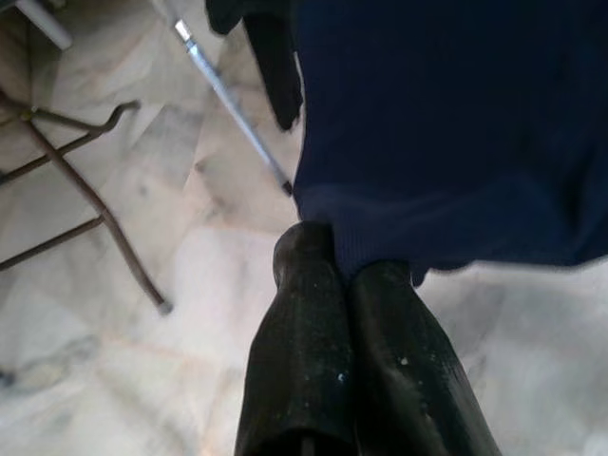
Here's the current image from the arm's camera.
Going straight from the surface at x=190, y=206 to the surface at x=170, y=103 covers 344 millimetres.
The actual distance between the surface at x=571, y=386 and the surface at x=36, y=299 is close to 1116 millimetres.
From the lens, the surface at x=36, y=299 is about 913 millimetres away.
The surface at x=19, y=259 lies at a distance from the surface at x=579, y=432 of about 1056 millimetres.
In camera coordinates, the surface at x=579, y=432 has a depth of 597 millimetres.
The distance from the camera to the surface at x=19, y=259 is 779 millimetres.
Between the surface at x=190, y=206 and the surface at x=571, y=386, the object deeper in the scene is the surface at x=190, y=206.
